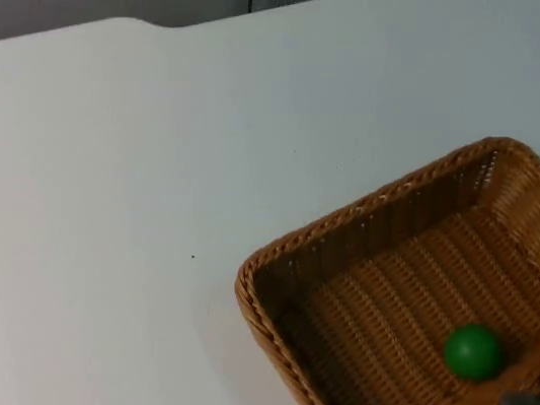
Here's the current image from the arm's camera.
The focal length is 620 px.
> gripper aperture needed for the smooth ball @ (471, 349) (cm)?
4.3 cm
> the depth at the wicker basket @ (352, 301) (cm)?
51.2 cm
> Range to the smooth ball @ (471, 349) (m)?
0.472 m
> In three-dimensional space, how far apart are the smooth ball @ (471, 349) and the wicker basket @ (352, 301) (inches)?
4.0 in
